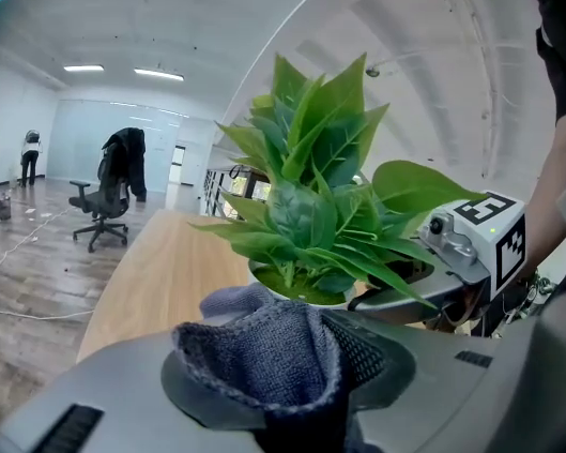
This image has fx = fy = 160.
Prompt: Please identify which of the spot at (245, 278) and the spot at (192, 285) is nearest the camera.
Response: the spot at (192, 285)

Prompt: Please identify which of the spot at (179, 237) and the spot at (413, 137) is nearest the camera.
Response: the spot at (179, 237)

Prompt: Please identify which of the spot at (166, 126) and the spot at (177, 290) is nearest the camera.
Response: the spot at (177, 290)

Prompt: Could you estimate how far the spot at (158, 141) is from the camera (centimetres)?
Response: 368 cm

Prompt: How long would a straight line from the spot at (245, 278) to the spot at (413, 137) be (centimetres)?
Response: 600 cm

Prompt: How distant is the spot at (179, 237) from the spot at (166, 126) (centimetres)?
Response: 540 cm

